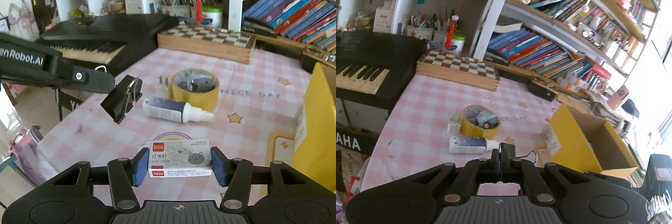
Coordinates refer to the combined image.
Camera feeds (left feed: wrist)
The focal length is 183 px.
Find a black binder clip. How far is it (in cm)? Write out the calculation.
Position in the image: (122, 100)
Opposite edges: (109, 114), (138, 77)
Apparent size = sqrt((138 - 109)**2 + (114 - 77)**2) = 47 px
Physical size ~ 4.4 cm
Depth = focal length * physical size / apparent size = 183 * 4.4 / 47 = 17.1 cm
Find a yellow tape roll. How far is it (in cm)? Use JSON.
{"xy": [195, 90], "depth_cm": 29.2}
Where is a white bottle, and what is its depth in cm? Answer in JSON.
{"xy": [177, 110], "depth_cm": 27.9}
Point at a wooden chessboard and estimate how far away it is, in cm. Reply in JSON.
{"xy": [204, 41], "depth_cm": 47.6}
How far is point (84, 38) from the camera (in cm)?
64.3
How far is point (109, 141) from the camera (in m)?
0.270
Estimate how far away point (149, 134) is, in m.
0.281
